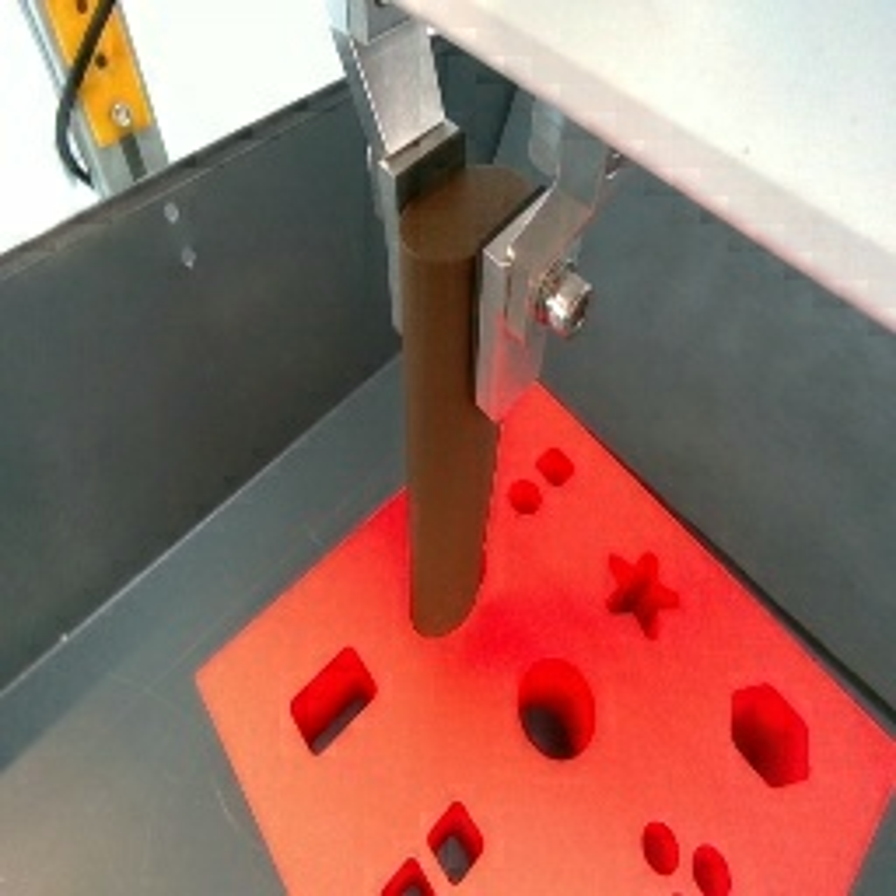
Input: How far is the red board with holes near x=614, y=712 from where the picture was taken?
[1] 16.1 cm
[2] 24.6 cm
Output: [2]
